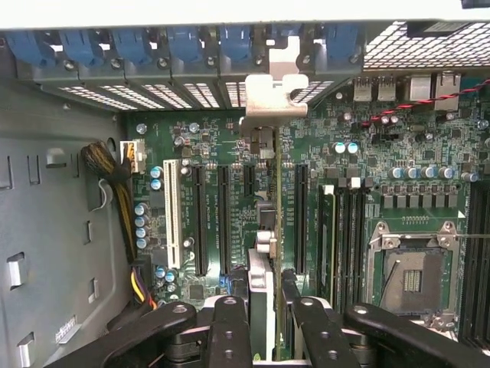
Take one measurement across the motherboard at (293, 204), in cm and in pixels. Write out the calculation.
Physical size ~ 27.6 cm
Edge pixels: (134, 197), (470, 213)
Apparent size = sqrt((470 - 134)**2 + (213 - 197)**2) = 336 px
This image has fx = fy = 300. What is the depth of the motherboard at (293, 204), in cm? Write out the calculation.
Depth = focal length * physical size / apparent size = 300 * 27.6 / 336 = 24.6 cm
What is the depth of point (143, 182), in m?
0.242
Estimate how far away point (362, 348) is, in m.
0.093
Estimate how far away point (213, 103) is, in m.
0.207
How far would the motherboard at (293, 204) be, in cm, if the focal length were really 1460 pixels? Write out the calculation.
Depth = focal length * physical size / apparent size = 1460 * 27.6 / 336 = 119.9 cm
